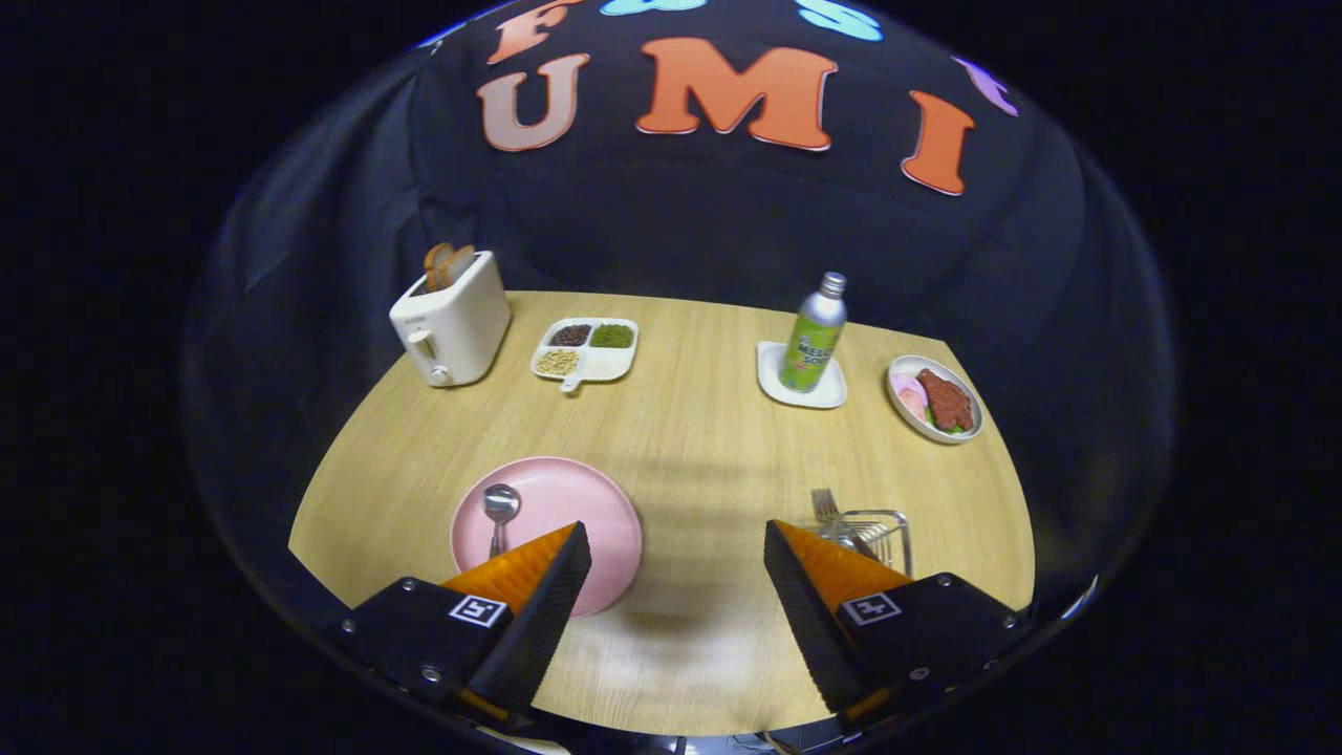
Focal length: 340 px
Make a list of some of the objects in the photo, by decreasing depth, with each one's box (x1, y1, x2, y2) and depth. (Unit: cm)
- white divided dish: [531, 318, 640, 393], 48.7 cm
- white divided dish: [756, 341, 847, 409], 47.5 cm
- brown meat piece: [916, 368, 973, 432], 41.7 cm
- white toaster: [389, 252, 512, 387], 38.7 cm
- green bottle: [779, 272, 846, 393], 38.3 cm
- metal fork: [811, 489, 839, 522], 33.8 cm
- pink plate: [450, 457, 642, 618], 33.7 cm
- metal spoon: [483, 483, 520, 559], 31.3 cm

